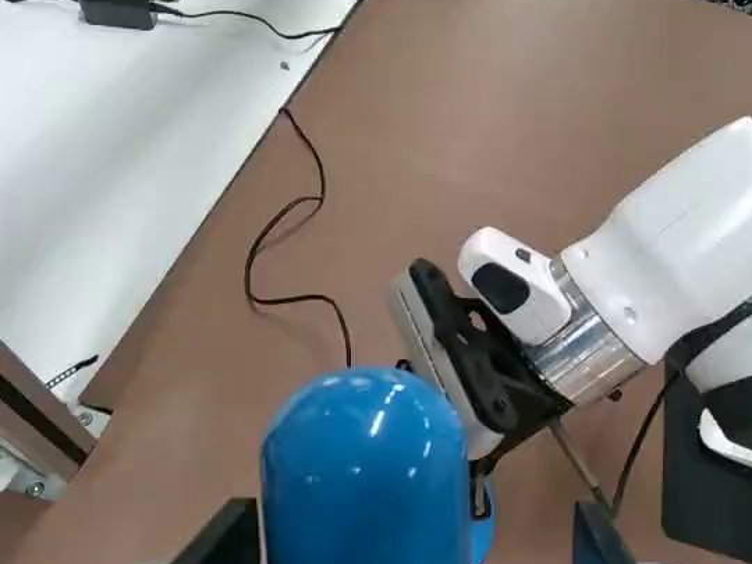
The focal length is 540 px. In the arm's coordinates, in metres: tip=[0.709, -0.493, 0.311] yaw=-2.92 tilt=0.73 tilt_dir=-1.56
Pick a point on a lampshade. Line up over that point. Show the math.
Lampshade: pixel (365, 472)
Where the gripper would land: (419, 508)
Error right in the picture ≈ -0.017 m
Error up in the picture ≈ -0.004 m
Picture right, in the arm's axes = (cos(yaw), sin(yaw)) = (cos(-2.92), sin(-2.92)) = (-0.976, -0.220)
Picture up, in the arm's axes = (-sin(yaw), cos(yaw)) = (0.220, -0.976)
Move = error right × picture right + error up × picture up = -0.017 × (-0.976, -0.220) + (-0.004) × (0.220, -0.976) = (0.016, 0.008) m
Goal = tip + move = (0.709, -0.493) + (0.016, 0.008) = (0.725, -0.485) m
Distance to move = √(0.016² + 0.008²) = 0.018 m
Already lined up (within 0.02 m)? 0.018 < 0.02, so yes
